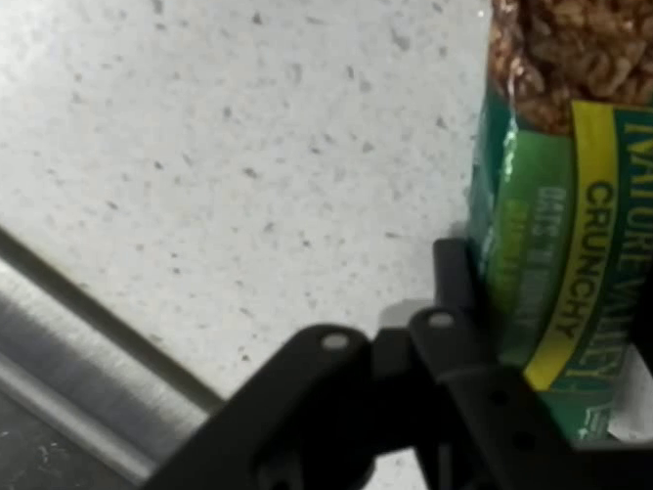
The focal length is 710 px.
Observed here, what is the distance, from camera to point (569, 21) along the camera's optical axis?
0.383 ft

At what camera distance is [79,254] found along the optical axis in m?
0.19

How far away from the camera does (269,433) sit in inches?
3.89

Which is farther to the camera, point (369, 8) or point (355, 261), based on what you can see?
point (355, 261)

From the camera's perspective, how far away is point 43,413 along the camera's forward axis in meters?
0.22

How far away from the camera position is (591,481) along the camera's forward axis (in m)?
0.08

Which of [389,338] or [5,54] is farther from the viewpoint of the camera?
[5,54]

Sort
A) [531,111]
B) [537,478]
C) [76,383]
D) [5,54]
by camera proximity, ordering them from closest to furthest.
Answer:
[537,478] → [531,111] → [5,54] → [76,383]

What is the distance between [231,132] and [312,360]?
0.232 ft

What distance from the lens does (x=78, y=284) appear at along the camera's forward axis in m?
0.20

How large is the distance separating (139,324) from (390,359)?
3.75 inches

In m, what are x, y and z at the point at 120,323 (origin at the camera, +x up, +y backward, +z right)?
(-0.020, -0.199, -0.054)

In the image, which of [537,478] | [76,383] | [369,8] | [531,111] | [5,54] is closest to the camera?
[537,478]

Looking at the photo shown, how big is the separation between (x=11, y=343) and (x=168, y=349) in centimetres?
4.2

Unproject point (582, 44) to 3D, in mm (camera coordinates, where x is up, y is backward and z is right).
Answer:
(35, -118, 44)

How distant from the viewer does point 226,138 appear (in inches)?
6.59

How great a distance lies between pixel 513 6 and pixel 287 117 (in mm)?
61

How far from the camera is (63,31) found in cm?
16.2

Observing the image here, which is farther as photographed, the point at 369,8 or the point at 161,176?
the point at 161,176

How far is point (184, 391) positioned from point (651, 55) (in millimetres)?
148

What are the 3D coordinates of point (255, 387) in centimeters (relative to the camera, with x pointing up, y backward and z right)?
(-2.1, -10.9, -1.0)

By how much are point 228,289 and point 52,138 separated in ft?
0.18

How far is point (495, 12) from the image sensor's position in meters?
0.12
